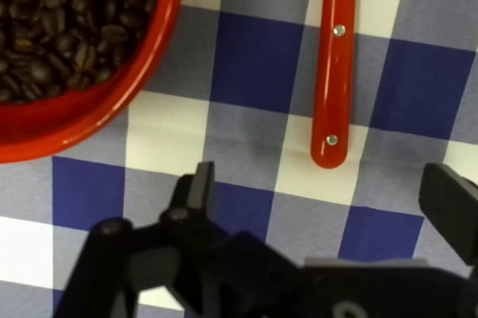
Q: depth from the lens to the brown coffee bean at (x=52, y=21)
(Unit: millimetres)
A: 156 mm
